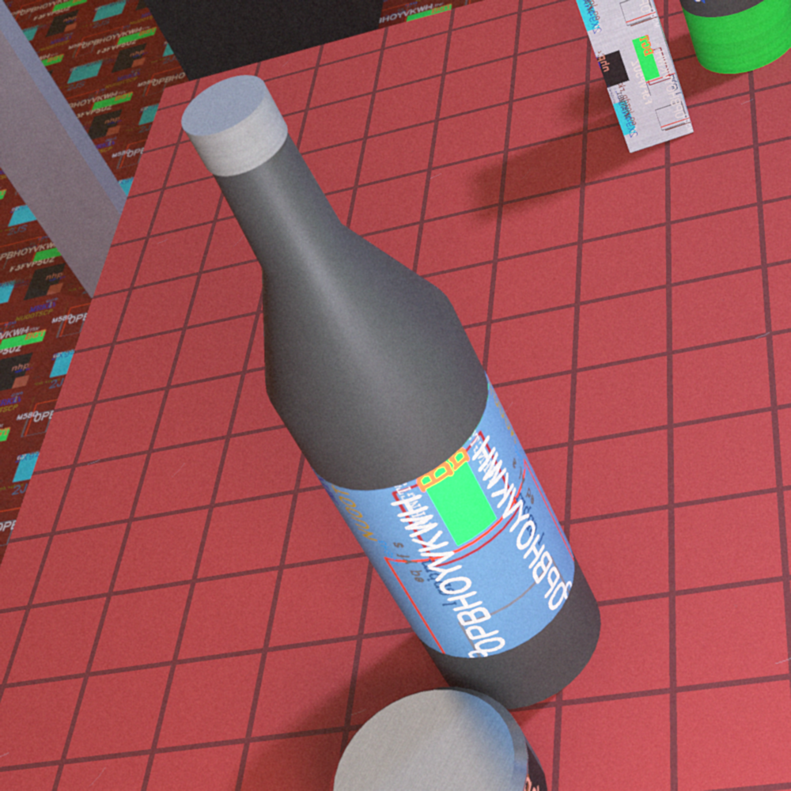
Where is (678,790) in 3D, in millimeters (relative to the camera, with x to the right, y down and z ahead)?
(111, 155, 635)

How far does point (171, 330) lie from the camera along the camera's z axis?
97.0 cm

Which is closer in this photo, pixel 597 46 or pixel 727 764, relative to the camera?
pixel 727 764

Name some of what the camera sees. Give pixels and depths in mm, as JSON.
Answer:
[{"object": "bottle", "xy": [399, 421], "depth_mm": 571}]

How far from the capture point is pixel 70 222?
2479 millimetres

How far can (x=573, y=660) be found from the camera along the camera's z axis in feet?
2.242

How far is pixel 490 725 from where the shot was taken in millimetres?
646

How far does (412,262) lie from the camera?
0.927 metres

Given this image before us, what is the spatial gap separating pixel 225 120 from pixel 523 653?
0.882ft

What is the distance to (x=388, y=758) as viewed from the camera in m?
0.653

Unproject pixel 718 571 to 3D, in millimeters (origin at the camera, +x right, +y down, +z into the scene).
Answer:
(140, 76, 699)

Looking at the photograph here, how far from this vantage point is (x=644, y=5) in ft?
2.804

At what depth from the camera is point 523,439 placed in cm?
79.8

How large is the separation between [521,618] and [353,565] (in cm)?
14.8

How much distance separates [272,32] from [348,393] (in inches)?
77.91

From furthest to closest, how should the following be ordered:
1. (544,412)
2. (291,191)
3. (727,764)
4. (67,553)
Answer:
1. (67,553)
2. (544,412)
3. (727,764)
4. (291,191)

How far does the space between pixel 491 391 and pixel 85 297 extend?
2074 millimetres

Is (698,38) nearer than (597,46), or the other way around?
(597,46)
